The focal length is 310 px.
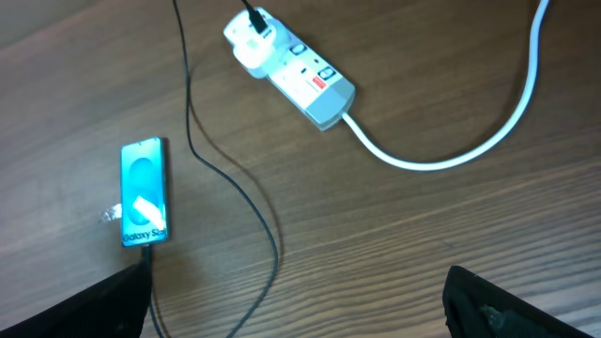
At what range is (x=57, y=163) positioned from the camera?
467 mm

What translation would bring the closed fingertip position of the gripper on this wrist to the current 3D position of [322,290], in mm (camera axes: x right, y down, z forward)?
(28, 103, 246)

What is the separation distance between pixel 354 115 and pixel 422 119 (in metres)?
0.08

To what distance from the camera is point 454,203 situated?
334 millimetres

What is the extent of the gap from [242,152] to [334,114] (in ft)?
0.43

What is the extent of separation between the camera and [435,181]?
34.3 centimetres

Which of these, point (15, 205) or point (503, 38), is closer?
point (503, 38)

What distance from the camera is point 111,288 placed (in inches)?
2.97

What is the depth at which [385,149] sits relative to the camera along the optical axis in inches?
14.34

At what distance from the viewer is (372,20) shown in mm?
411

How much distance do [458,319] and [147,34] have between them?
1.849 ft

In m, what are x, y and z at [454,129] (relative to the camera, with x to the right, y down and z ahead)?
(0.183, -0.045, 0.353)

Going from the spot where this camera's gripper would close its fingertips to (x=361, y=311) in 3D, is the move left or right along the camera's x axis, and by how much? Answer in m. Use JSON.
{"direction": "right", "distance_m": 0.069}

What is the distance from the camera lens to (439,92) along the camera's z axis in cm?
36.7

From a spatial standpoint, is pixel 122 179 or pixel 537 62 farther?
pixel 122 179

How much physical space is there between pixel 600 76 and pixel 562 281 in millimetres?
228

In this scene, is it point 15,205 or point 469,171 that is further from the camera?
point 15,205

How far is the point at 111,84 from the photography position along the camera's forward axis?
0.48 metres

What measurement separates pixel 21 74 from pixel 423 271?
713mm

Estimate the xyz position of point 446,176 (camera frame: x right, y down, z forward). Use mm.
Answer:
(168, 9, 342)

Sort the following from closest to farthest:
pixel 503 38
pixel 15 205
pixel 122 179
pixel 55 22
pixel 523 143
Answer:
pixel 523 143 < pixel 503 38 < pixel 122 179 < pixel 15 205 < pixel 55 22

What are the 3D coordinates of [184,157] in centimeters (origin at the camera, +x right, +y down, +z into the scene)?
(-15.6, -1.5, 42.0)

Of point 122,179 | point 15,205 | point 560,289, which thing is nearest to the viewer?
point 560,289

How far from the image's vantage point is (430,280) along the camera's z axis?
321 millimetres

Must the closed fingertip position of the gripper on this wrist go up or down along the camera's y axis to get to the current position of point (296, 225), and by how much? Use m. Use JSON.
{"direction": "down", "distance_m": 0.034}

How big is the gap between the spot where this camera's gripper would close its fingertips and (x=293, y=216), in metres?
0.27

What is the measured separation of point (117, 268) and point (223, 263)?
0.496 ft
